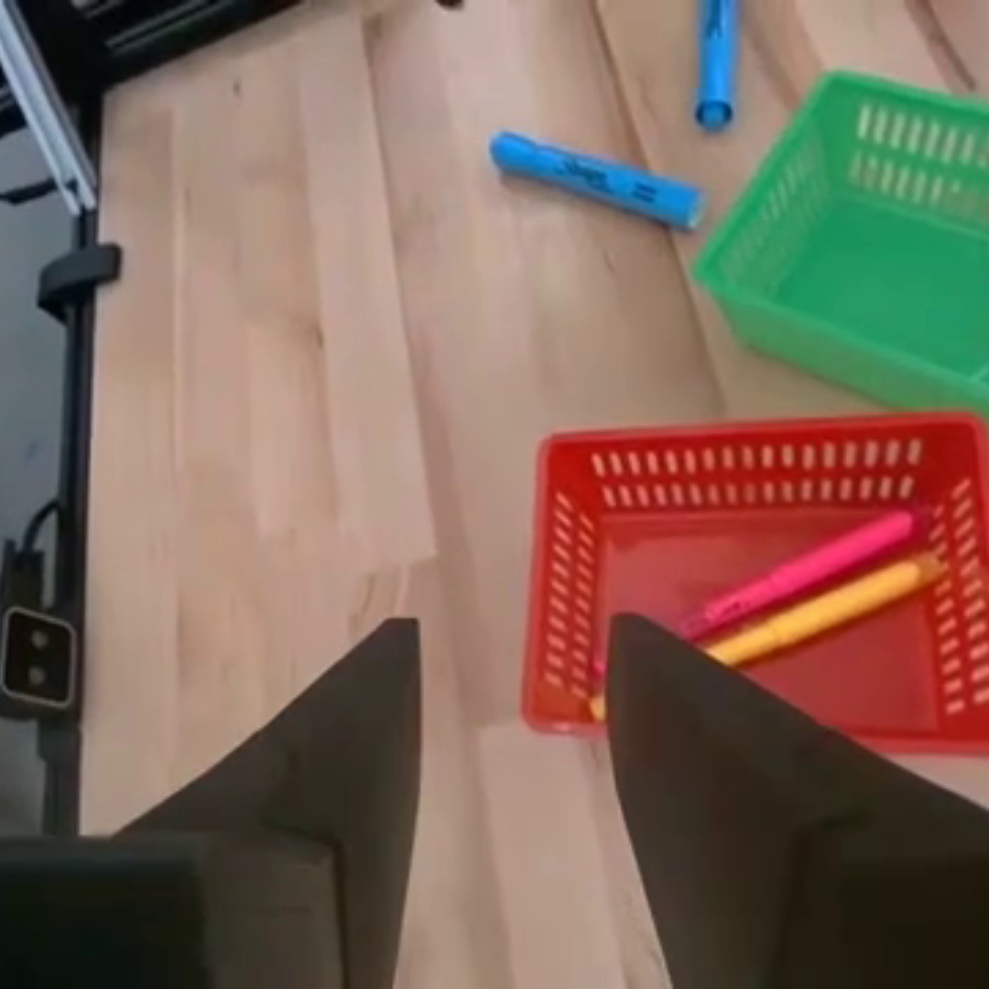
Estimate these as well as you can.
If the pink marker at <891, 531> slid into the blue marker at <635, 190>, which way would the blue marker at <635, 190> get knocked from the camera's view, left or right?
left
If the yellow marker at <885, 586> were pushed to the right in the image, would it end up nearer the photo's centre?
no
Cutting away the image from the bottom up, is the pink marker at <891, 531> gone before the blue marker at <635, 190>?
yes
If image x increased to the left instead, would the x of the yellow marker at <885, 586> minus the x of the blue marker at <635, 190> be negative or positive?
negative
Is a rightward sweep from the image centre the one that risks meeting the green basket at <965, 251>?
yes
